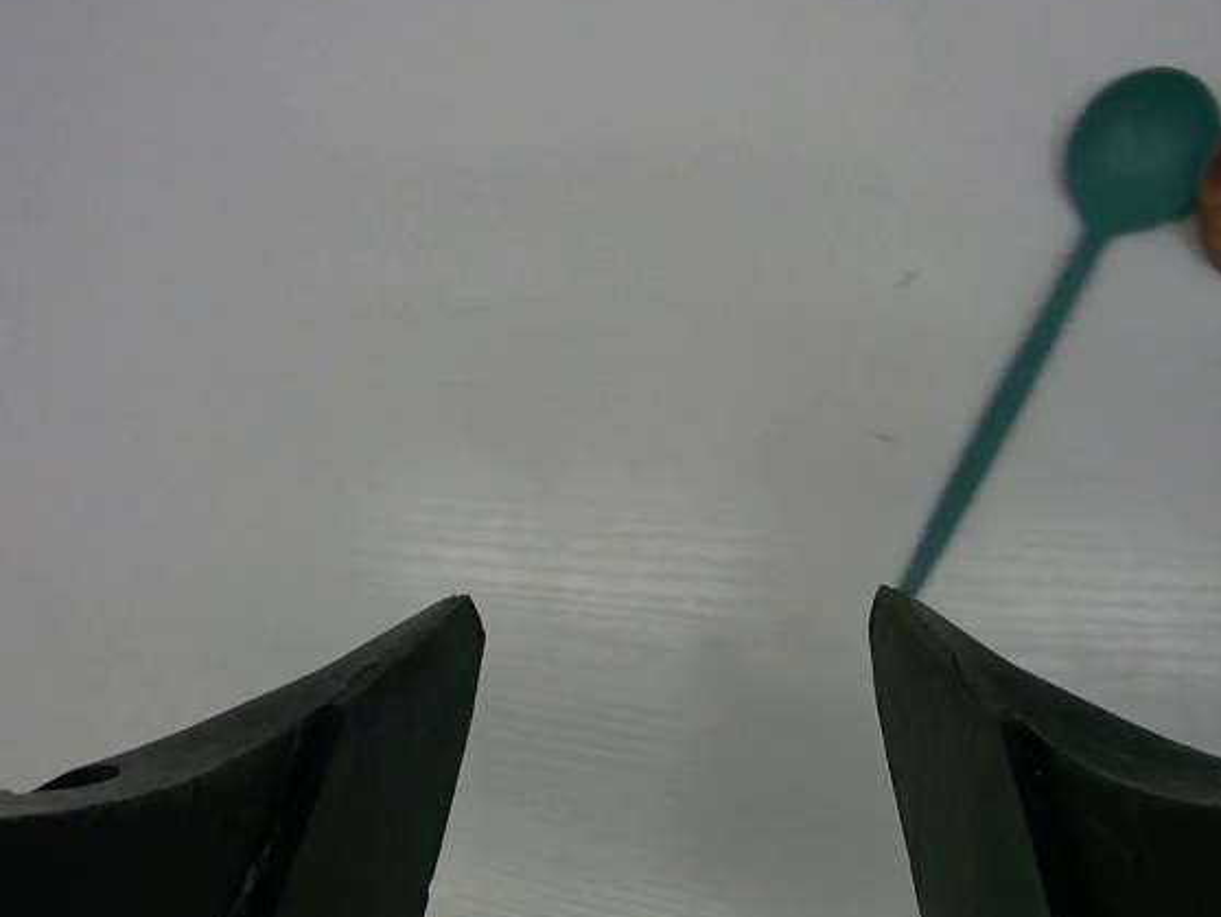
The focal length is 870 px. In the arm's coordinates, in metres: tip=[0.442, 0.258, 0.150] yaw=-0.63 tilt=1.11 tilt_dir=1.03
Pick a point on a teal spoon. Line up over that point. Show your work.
Teal spoon: at (1145, 138)
Going straight down, the gripper lands at: (762, 651)
Offset right in the image ≈ 0.121 m
Offset up in the image ≈ 0.144 m
Image right, in the arm's axes = (cos(yaw), sin(yaw)) = (cos(-0.63), sin(-0.63)) = (0.808, -0.589)
Image up, in the arm's axes = (-sin(yaw), cos(yaw)) = (0.589, 0.808)
Move = offset right * image right + offset up * image up = 0.121 * (0.808, -0.589) + 0.144 * (0.589, 0.808) = (0.183, 0.045) m
Goal = tip + move = (0.442, 0.258) + (0.183, 0.045) = (0.625, 0.303) m
Length of the move = sqrt(0.183^2 + 0.045^2) = 0.188 m
Lined up before moving (within 0.02 m)? 0.188 >= 0.02, so no
